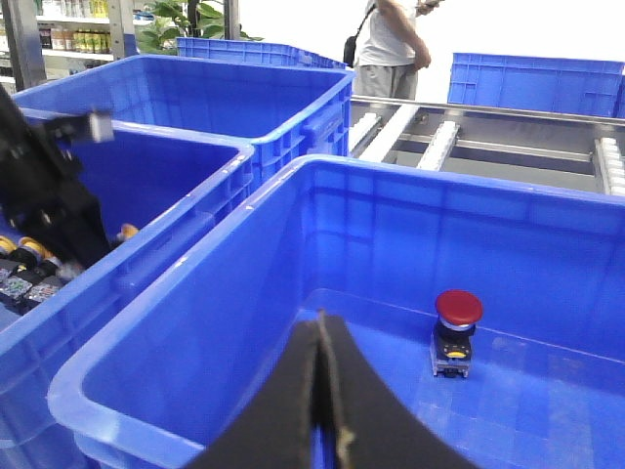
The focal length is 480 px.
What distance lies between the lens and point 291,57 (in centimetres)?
126.9

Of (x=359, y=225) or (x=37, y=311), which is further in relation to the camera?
(x=359, y=225)

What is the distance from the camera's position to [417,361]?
1.344 feet

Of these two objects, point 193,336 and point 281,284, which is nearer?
point 193,336

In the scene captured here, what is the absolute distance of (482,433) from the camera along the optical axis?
35.0 centimetres

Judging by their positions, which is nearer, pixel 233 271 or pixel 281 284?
pixel 233 271

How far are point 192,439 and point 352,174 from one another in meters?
0.24

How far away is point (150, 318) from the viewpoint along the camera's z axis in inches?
10.30

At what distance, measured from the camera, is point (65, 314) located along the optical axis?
0.878ft

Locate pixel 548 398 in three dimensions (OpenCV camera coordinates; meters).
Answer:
(0.180, 0.135, 0.375)

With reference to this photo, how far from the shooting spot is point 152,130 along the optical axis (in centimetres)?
47.6

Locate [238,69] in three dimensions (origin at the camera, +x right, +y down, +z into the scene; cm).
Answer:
(-11.7, -23.1, 71.9)

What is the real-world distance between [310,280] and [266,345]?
91 millimetres

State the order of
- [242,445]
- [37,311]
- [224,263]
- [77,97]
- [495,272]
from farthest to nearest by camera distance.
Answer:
[77,97]
[495,272]
[224,263]
[37,311]
[242,445]

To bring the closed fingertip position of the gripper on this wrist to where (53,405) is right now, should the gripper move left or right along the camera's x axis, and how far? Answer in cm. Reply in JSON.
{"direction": "left", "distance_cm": 11.0}

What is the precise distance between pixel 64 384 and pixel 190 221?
0.17 meters

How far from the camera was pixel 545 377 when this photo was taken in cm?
39.1

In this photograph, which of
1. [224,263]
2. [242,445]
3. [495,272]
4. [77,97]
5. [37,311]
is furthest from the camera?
[77,97]

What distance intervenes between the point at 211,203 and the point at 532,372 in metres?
0.30

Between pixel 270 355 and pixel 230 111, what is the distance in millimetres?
456

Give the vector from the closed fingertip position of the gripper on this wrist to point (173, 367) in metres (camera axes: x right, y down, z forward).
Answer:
(-0.087, 0.055, 0.171)

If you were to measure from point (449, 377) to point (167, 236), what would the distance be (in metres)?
0.25

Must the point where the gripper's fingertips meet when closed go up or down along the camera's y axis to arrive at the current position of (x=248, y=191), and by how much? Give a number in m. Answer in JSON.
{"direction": "up", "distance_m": 0.062}

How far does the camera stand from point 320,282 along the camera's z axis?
1.606 feet

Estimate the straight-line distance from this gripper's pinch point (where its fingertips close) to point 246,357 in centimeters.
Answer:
27.9

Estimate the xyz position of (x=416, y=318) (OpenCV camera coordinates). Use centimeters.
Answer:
(9.4, 8.9, 45.1)

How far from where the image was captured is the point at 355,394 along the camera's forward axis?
8.0 cm
